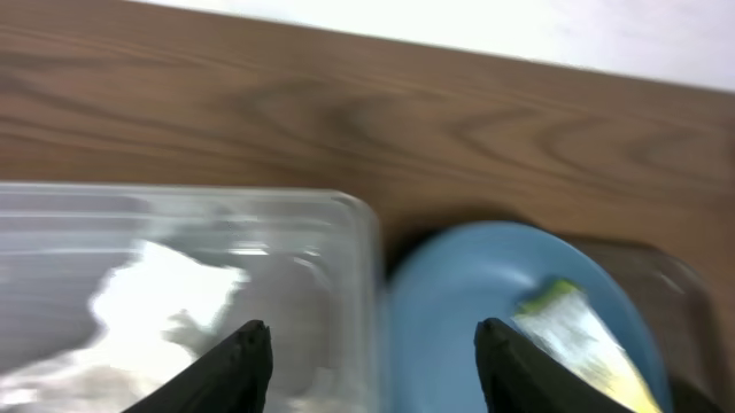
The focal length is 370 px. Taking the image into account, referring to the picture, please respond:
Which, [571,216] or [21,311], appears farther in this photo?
[571,216]

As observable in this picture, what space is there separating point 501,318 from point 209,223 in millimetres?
235

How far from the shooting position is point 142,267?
0.768 feet

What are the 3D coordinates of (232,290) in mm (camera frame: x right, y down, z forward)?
(-97, 59, 262)

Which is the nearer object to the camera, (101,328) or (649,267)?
(101,328)

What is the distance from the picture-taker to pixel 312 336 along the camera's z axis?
10.38 inches

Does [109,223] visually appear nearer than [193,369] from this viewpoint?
No

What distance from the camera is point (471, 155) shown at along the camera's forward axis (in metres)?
0.345

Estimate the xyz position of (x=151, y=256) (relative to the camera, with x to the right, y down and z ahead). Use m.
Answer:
(-0.144, 0.032, 0.243)

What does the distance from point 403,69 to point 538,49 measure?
0.143m

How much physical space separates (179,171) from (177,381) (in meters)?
0.261

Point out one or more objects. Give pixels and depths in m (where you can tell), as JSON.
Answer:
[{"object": "yellow-green wrapper", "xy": [580, 333], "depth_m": 0.249}, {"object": "clear tub", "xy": [343, 224]}, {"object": "dark blue bowl", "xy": [482, 310]}]

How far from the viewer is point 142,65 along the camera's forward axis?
1.040ft

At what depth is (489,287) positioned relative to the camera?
0.294 metres

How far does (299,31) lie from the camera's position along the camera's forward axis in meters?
0.359

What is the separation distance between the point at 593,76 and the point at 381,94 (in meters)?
0.248

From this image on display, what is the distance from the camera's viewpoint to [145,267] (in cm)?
23.4

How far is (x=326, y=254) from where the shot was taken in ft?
0.938
